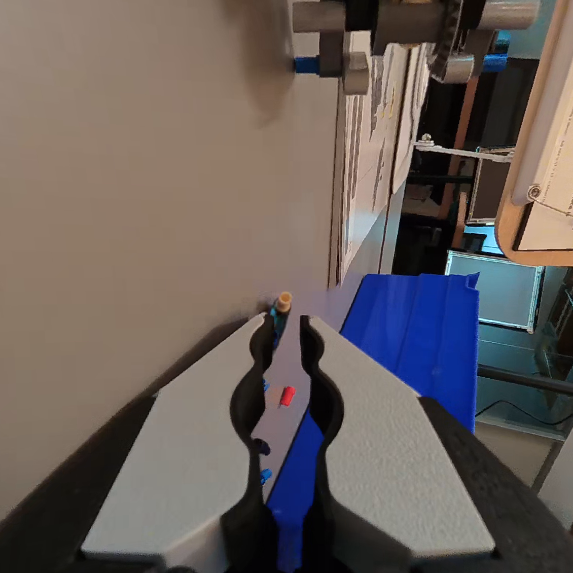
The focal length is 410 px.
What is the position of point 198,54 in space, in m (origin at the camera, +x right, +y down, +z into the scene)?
(-0.020, -0.050, 0.104)

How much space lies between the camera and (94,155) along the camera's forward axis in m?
0.08

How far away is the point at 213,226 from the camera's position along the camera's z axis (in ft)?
0.39

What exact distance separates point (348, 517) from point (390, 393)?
3.6cm

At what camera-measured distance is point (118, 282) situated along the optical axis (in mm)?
86

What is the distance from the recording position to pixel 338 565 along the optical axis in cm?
16.2

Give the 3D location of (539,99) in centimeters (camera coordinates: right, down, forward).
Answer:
(22.4, -15.8, 39.4)

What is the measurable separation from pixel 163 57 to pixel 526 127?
41.0 centimetres

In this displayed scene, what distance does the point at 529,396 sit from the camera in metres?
4.24

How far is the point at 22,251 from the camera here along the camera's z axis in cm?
6.6

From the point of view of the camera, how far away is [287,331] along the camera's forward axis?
0.20 metres

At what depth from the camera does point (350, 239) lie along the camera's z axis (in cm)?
28.8

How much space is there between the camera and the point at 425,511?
0.06 meters

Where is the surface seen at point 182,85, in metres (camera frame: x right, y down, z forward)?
(-0.023, -0.042, 0.101)
